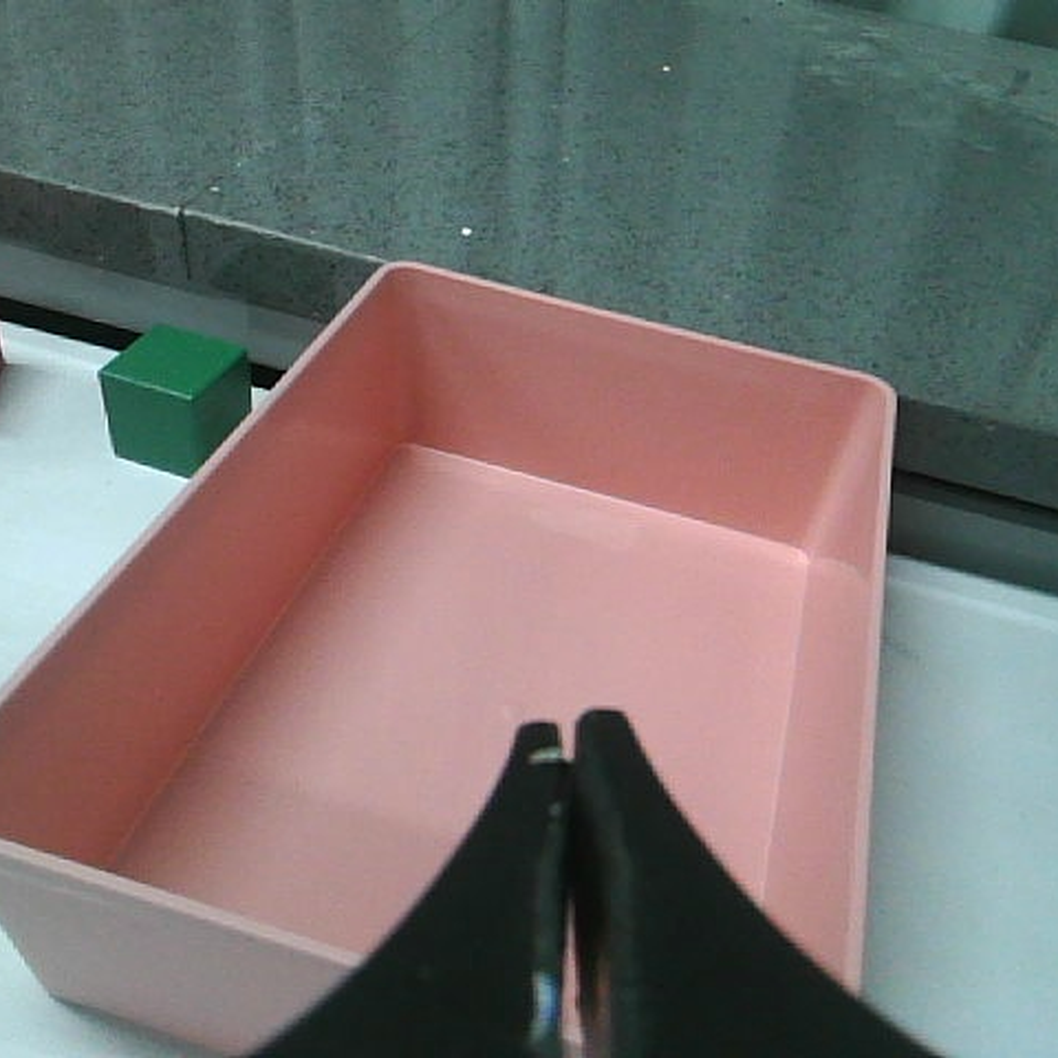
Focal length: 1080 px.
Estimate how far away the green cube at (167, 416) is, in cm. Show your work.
True span ≈ 6.7 cm
Edge pixels: (153, 466), (191, 333)
Span in the image = √((191 − 153)² + (466 − 333)²) = 138 px
Distance = focal length × true span ÷ span in the image = 1080 × 6.7 ÷ 138 = 52.4 cm
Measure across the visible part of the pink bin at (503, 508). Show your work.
True span ≈ 25.1 cm
Edge pixels: (47, 643), (874, 690)
Span in the image = √((874 − 47)² + (690 − 643)²) = 828 px
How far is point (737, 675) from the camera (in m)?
0.47
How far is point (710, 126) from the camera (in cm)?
71.6
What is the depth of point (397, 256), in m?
0.53
